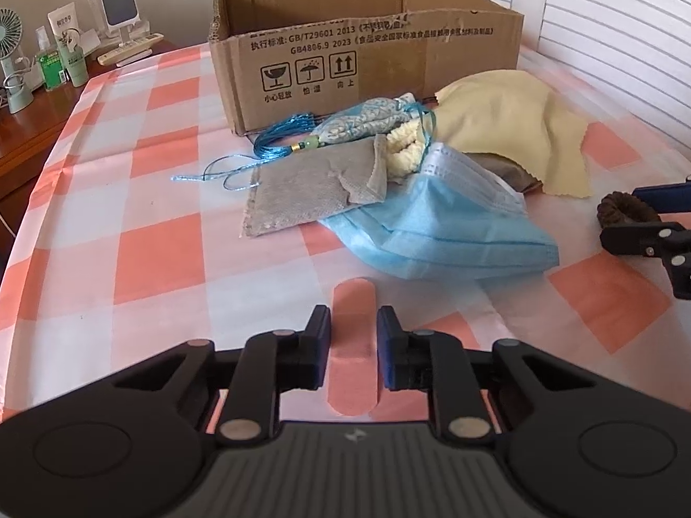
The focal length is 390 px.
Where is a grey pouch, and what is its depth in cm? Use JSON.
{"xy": [315, 191], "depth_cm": 20.7}
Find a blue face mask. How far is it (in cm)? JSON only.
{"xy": [443, 222], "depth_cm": 15.2}
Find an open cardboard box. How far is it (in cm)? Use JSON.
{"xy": [360, 50], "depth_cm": 25.8}
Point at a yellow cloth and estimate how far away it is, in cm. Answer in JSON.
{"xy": [516, 128], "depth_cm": 23.3}
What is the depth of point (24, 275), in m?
0.179
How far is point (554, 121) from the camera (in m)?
0.253
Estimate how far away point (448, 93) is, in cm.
26.3
